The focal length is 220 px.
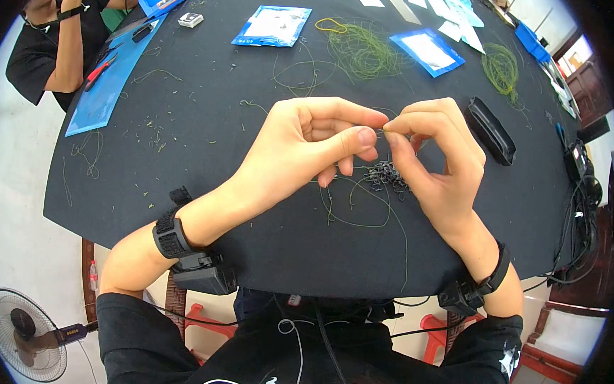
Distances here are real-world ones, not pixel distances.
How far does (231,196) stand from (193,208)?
0.120 feet

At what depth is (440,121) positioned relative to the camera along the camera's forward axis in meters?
0.12

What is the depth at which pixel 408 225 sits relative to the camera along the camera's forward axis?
0.729 feet

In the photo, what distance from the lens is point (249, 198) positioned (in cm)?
14.6

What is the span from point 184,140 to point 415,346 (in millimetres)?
1225

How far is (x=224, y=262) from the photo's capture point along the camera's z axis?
216 mm

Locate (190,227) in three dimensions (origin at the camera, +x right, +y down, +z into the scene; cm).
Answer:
(-9.3, 2.8, 15.4)

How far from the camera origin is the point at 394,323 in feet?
2.90

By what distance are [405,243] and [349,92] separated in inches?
7.68

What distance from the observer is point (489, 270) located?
0.534 ft

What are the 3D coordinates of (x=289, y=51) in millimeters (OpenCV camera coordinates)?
(-23, -206, 269)

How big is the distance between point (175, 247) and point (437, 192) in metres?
0.21

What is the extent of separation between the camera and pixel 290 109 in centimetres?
14.5

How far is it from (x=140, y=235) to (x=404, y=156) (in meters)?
0.24

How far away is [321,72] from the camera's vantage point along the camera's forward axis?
0.26 meters

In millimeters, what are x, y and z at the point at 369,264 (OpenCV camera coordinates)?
(67, 77, 217)

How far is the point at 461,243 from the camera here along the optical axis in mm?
163
